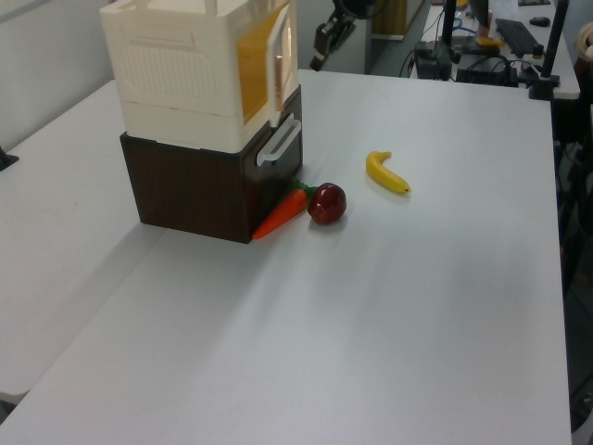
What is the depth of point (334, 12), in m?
0.988
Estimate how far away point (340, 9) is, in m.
0.981
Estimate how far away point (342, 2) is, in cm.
97.5
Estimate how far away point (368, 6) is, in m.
0.980
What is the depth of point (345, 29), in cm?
101.1
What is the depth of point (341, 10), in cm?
98.1
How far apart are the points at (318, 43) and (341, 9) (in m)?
0.076
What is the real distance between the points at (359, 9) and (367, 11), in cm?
1.8
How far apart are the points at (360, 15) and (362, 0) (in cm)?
2.7
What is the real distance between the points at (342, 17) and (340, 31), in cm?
3.3
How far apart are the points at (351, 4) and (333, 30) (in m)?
0.056
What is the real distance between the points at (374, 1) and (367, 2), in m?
0.018
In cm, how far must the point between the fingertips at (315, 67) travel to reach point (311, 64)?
1.5
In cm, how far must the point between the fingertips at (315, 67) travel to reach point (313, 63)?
1.8
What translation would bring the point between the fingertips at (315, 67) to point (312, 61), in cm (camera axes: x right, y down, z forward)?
-0.6, -0.6, -1.8
